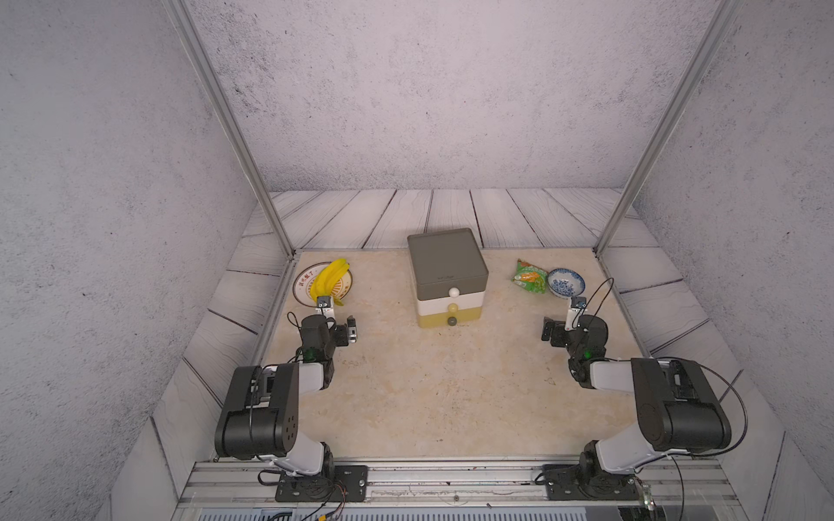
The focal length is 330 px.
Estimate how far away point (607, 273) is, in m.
1.23
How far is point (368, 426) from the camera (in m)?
0.83
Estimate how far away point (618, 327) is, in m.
1.03
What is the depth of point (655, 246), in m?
0.98
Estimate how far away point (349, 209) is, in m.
1.14
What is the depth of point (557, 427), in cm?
83.2
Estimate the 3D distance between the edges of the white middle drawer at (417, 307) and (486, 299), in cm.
20.1
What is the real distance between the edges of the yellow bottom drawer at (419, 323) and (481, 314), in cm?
19.5
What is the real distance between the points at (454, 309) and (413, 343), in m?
0.17
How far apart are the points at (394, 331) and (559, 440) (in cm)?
53.1
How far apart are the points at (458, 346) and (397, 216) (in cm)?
49.7
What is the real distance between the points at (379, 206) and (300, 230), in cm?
32.0
